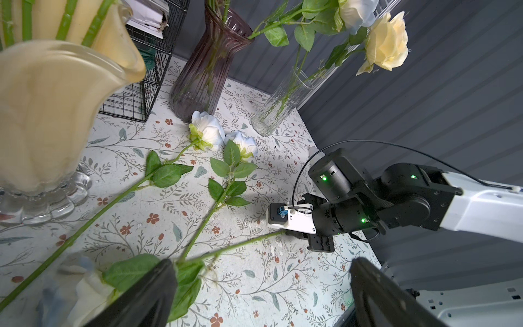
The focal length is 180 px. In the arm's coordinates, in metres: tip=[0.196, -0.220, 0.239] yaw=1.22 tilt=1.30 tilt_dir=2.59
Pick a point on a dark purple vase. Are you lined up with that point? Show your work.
Dark purple vase: at (197, 89)
Going straight down, the gripper lands at: (157, 316)
Offset right in the picture ~ -0.069 m (measured in the arm's xy plane; from this camera angle, the point appears right of the landing spot)
Offset up in the picture ~ 0.331 m
Picture right, in the arm's axes = (cos(yaw), sin(yaw)) = (cos(1.22), sin(1.22)) = (0.344, 0.939)
Picture up, in the arm's axes = (-sin(yaw), cos(yaw)) = (-0.939, 0.344)
Move = offset right * picture right + offset up * picture up = -0.069 * (0.344, 0.939) + 0.331 * (-0.939, 0.344) = (-0.335, 0.049) m
New position = tip + move = (0.196, -0.220) + (-0.335, 0.049) = (-0.139, -0.171) m
Distance to move = sqrt((-0.335)**2 + 0.049**2) = 0.339 m
Lined up (within 0.02 m)? 0.339 >= 0.02, so no
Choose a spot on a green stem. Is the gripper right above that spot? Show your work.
Green stem: at (66, 31)
Going straight down, the gripper lands at: (157, 316)
Offset right in the picture ~ -0.162 m
Offset up in the picture ~ 0.135 m
Picture right, in the arm's axes = (cos(yaw), sin(yaw)) = (cos(1.22), sin(1.22)) = (0.344, 0.939)
Picture up, in the arm's axes = (-sin(yaw), cos(yaw)) = (-0.939, 0.344)
Move = offset right * picture right + offset up * picture up = -0.162 * (0.344, 0.939) + 0.135 * (-0.939, 0.344) = (-0.182, -0.106) m
New position = tip + move = (0.196, -0.220) + (-0.182, -0.106) = (0.014, -0.326) m
Distance to move = sqrt((-0.182)**2 + (-0.106)**2) = 0.211 m
Lined up (within 0.02 m)? 0.211 >= 0.02, so no
